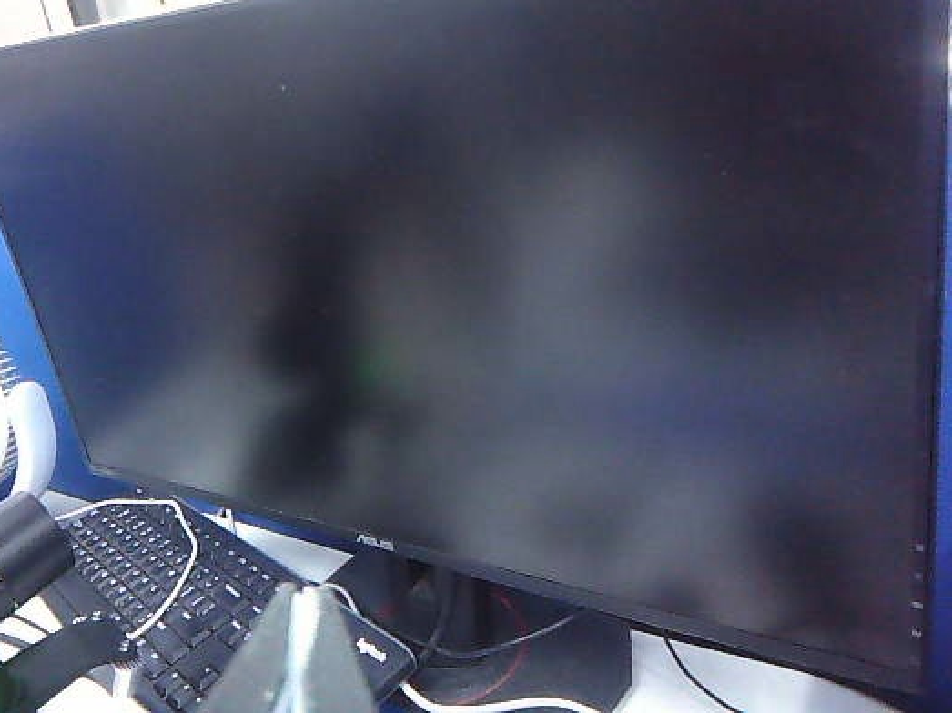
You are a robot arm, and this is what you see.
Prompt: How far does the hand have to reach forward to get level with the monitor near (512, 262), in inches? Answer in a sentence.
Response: The fingertips would draw level with the monitor near (512, 262) after a forward move of 9.9 inches.

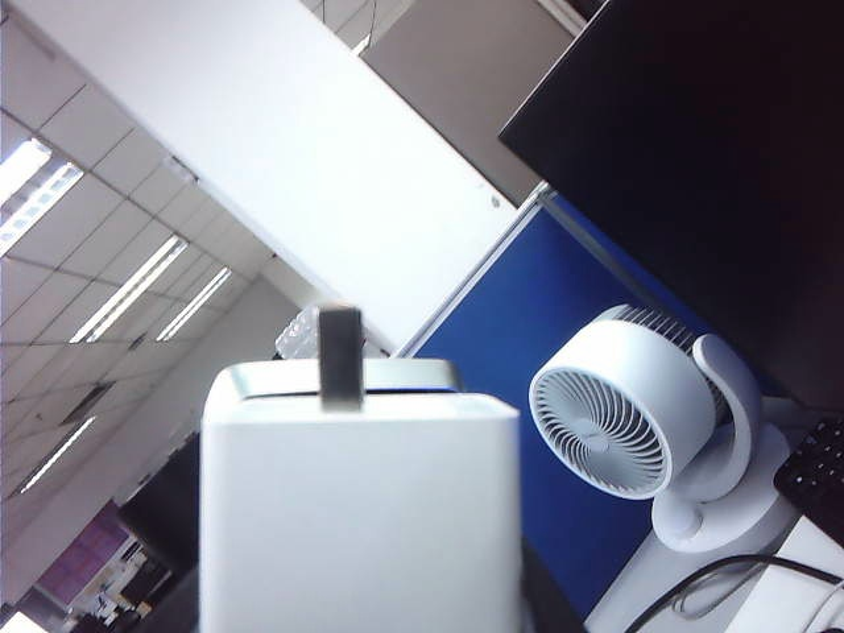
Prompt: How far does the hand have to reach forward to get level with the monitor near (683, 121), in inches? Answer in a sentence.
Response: The fingertips would draw level with the monitor near (683, 121) after a forward move of 11.1 inches.

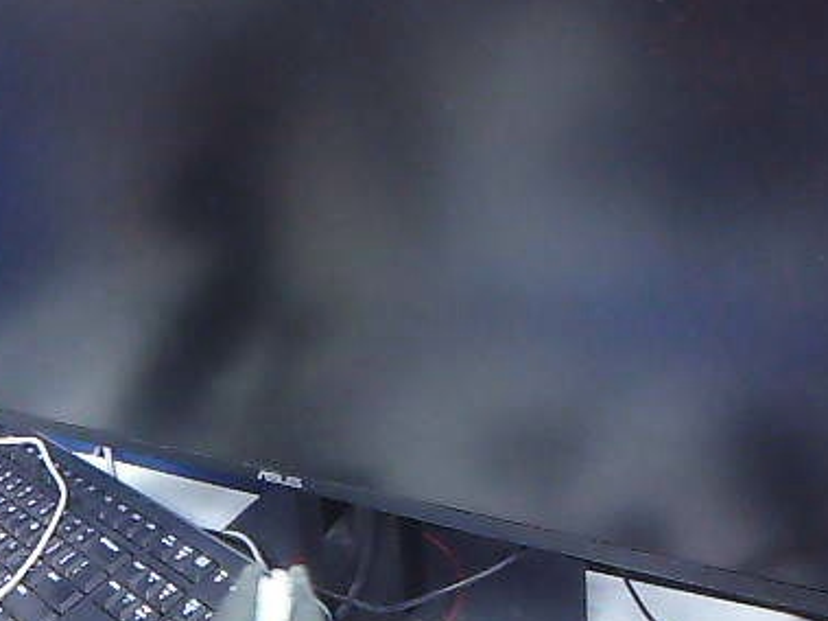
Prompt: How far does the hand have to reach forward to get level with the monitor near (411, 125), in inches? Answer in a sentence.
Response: The fingertips would draw level with the monitor near (411, 125) after a forward move of 10.2 inches.

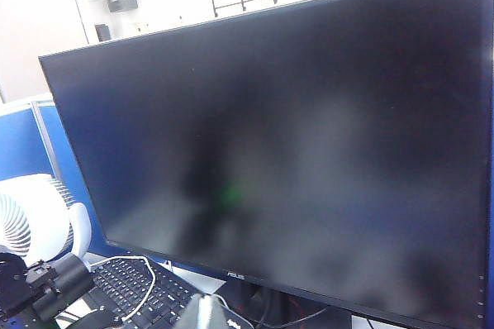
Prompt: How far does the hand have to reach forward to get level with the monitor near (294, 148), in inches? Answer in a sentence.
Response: The fingertips would draw level with the monitor near (294, 148) after a forward move of 10.0 inches.

